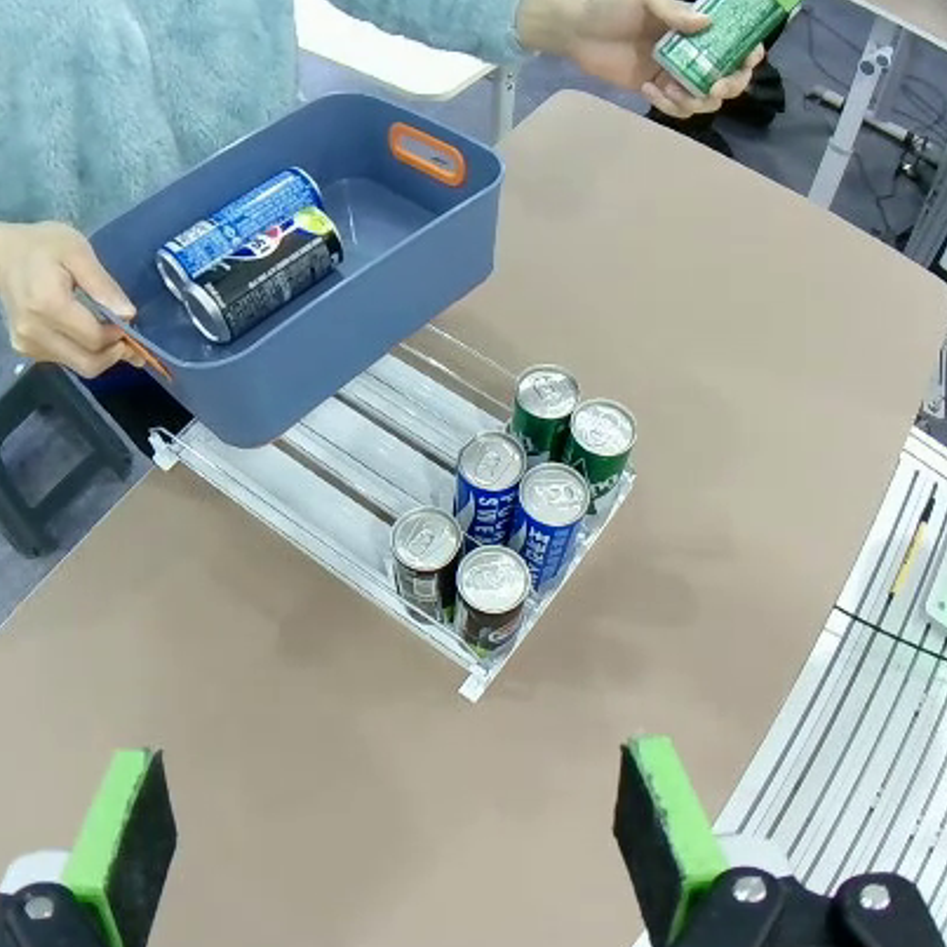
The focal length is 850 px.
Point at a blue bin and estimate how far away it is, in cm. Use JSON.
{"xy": [410, 189], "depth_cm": 67.4}
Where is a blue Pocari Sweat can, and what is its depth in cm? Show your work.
Location: (489, 471)
Edges: (456, 482), (518, 495)
Apparent size = sqrt((518 - 456)**2 + (495 - 482)**2) = 63 px
Actual size ~ 4.7 cm
Depth = focal length * actual size / apparent size = 850 * 4.7 / 63 = 63.4 cm
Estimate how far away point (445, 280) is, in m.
0.597
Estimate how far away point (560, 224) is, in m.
0.921
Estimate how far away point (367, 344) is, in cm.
58.4
